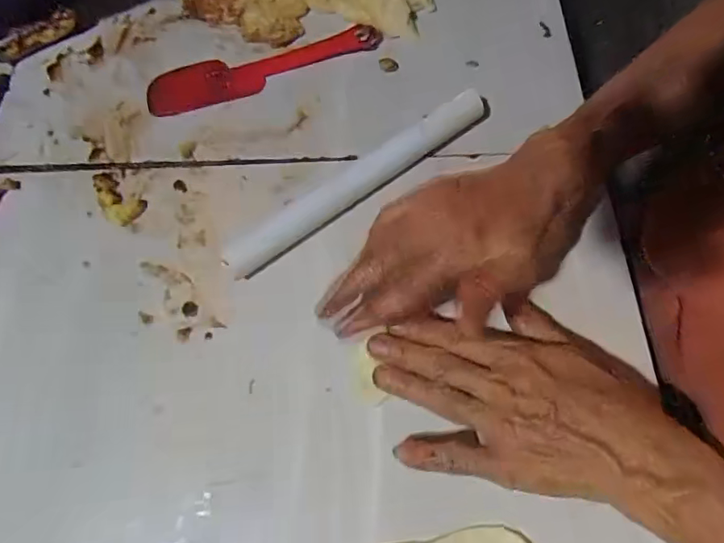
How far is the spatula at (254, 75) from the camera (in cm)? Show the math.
Opposite edges: (146, 100), (383, 38)
Actual span ≈ 21.5 cm
Span in pixels = √((383 - 146)² + (100 - 38)²) = 245 px
Focal length ≈ 530 px
Distance from the camera = focal length · actual span / span in pixels = 530 · 21.5 / 245 = 46.5 cm
